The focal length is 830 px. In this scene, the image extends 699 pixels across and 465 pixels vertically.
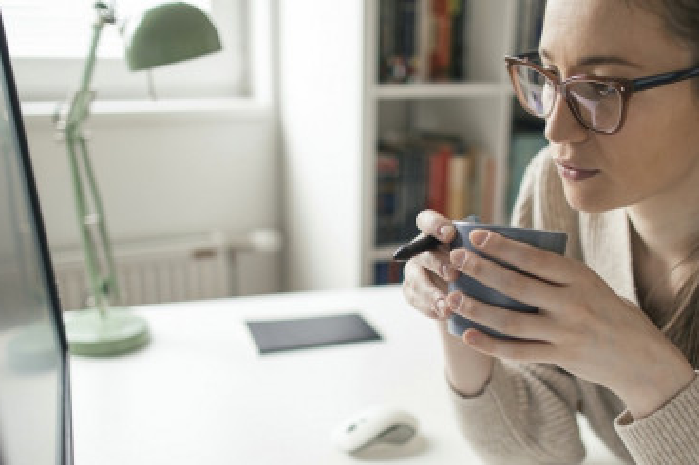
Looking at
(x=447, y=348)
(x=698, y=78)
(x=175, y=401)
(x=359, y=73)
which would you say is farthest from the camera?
(x=359, y=73)

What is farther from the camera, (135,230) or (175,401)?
(135,230)

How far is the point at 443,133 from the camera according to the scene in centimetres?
235

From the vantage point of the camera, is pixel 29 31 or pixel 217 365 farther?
pixel 29 31

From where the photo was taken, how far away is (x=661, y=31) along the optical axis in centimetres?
77

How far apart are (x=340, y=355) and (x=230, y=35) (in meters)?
1.38

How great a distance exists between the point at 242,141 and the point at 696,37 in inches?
65.4

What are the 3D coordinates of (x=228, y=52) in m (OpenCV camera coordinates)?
(-0.34, -0.51, 2.41)

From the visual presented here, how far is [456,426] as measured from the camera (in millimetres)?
1050

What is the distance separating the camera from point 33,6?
6.96ft

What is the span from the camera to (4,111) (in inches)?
27.5

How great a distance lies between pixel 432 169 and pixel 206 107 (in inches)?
24.5

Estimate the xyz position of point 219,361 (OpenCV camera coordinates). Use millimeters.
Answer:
(-194, 194, 1241)

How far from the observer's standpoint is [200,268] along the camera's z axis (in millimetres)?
2216

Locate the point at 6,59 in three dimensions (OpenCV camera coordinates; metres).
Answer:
(-0.30, -0.15, 0.76)

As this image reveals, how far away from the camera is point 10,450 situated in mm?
341

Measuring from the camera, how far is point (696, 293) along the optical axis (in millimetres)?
866

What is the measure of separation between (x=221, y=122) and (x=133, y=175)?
0.90 feet

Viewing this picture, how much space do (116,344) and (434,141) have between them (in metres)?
1.23

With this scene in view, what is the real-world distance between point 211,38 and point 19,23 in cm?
105

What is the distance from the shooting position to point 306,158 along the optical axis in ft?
7.29

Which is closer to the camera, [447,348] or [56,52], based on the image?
[447,348]

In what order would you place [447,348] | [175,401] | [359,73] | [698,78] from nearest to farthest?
1. [698,78]
2. [447,348]
3. [175,401]
4. [359,73]
